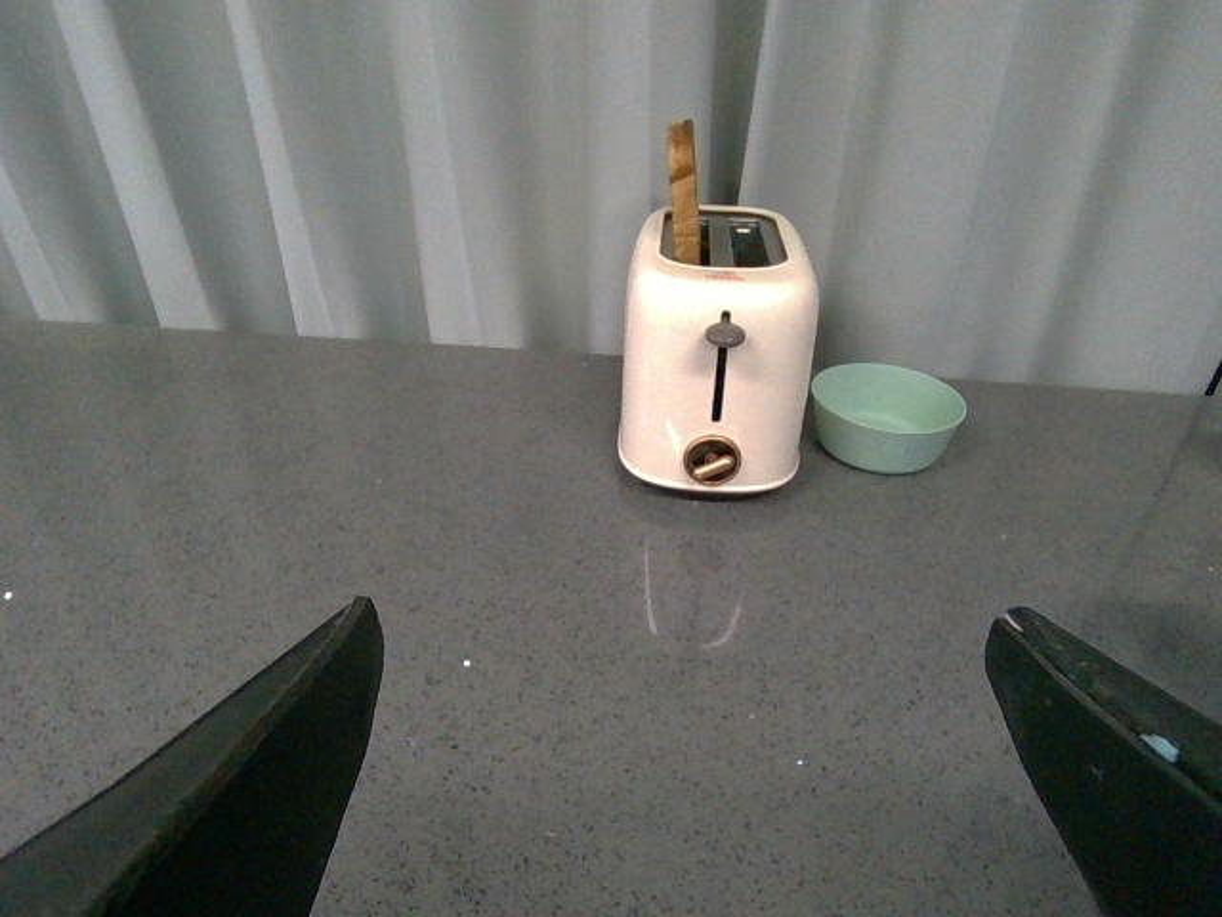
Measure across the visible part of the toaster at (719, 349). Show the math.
Actual size ≈ 12.4 cm
Edge pixels: (625, 344), (812, 354)
Size in the image = √((812 - 625)² + (354 - 344)²) = 187 px
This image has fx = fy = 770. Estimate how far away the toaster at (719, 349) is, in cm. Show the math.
Depth = focal length · actual size / size in the image = 770 · 12.4 / 187 = 51.1 cm
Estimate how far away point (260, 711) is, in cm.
7.6
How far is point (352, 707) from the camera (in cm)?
9.1
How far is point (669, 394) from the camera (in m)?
0.51
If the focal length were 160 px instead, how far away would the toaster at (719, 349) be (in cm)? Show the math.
Depth = focal length · actual size / size in the image = 160 · 12.4 / 187 = 10.6 cm
